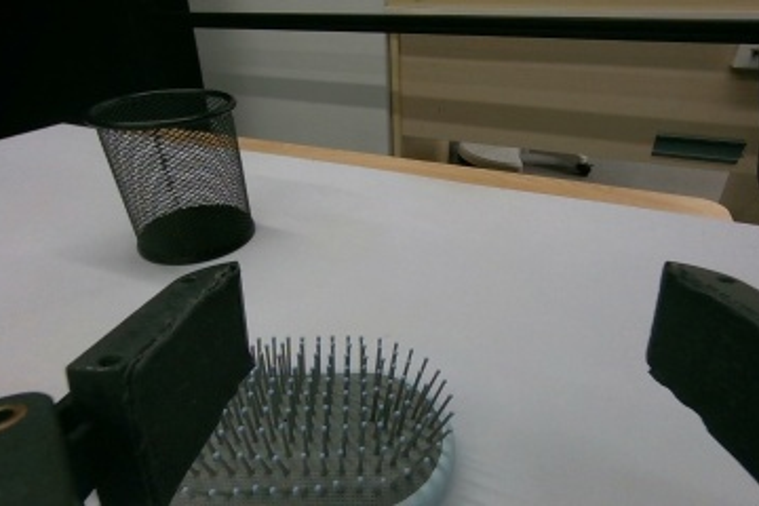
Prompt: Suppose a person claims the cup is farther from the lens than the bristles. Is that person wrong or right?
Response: Right.

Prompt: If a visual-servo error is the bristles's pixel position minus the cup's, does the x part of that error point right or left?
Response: Right.

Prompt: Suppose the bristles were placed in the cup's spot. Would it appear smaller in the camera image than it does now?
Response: Yes.

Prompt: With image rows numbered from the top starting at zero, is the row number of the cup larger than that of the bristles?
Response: No.

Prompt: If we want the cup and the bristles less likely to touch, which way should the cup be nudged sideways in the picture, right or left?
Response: Left.

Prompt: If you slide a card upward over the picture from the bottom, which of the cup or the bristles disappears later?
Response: The cup.

